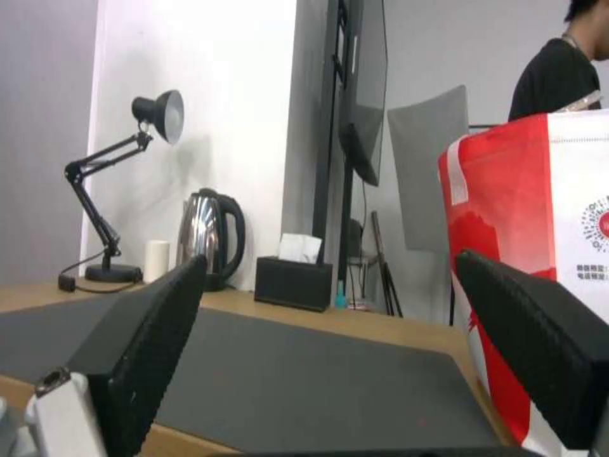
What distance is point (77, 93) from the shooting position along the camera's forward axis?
1.135 meters

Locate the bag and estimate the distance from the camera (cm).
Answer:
[540, 209], 29.3 cm

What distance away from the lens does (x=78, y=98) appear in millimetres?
1143

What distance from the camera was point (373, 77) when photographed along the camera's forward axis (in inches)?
45.47

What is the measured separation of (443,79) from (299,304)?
2.700m

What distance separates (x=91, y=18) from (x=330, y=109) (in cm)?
95.5

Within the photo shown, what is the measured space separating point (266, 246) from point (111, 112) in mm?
747

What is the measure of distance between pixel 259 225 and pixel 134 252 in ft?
1.667

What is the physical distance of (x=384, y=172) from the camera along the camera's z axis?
3.007m

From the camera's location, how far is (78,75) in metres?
1.134

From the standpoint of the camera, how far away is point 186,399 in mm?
334

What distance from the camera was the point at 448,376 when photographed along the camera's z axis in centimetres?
48.2

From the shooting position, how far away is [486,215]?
0.340 meters

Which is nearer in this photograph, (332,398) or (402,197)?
(332,398)

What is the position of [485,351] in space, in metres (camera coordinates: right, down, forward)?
(0.196, 0.099, 0.334)

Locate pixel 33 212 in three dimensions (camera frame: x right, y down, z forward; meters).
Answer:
(-0.919, -0.042, 1.039)

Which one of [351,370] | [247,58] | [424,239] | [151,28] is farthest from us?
[424,239]

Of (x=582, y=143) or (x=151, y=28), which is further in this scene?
(x=151, y=28)
